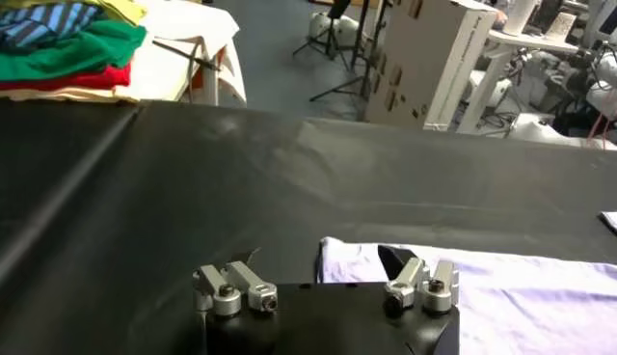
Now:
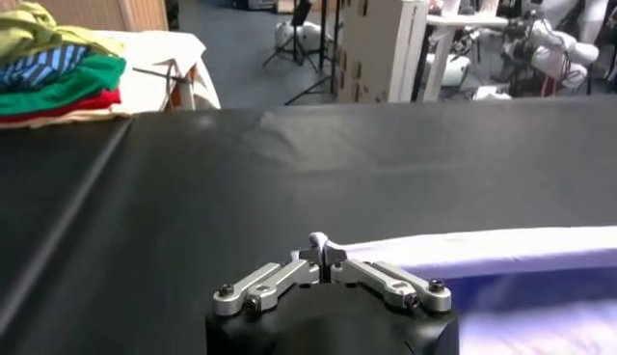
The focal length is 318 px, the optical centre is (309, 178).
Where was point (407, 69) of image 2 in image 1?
[454, 87]
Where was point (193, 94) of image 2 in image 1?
[217, 79]
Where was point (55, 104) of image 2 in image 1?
[45, 75]
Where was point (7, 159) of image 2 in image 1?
out of view
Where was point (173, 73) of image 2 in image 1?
[198, 54]
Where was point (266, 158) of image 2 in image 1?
[304, 195]
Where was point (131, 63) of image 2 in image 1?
[152, 34]
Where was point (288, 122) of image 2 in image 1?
[335, 144]
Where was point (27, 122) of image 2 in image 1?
[7, 93]
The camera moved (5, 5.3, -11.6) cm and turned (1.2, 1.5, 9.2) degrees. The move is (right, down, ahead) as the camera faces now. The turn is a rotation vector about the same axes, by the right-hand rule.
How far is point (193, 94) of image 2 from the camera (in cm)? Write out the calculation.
Match in image 1: (217, 79)
Lens distortion: small
With the camera's turn undone = (217, 79) rotated by (-1.2, -1.5, -9.2) degrees = (194, 102)
Parallax in y = 102 - 94 = 8 px, too small to triangulate
Estimated depth ≈ 111.6 cm
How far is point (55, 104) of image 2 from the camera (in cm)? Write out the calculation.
Match in image 1: (45, 75)
Lens distortion: small
With the camera's turn undone = (45, 75) rotated by (-1.2, -1.5, -9.2) degrees = (19, 125)
Parallax in x = 19 - 55 = -36 px
Pixels from centre = 19 - 309 = -290 px
Depth = (focal length · move right - pixels from centre · move ahead) / parallax = (318 · 5 - (-290) · (-11.6)) / (-36) = (1590 - 3364) / (-36) = -1774 / (-36) = 49.3 cm
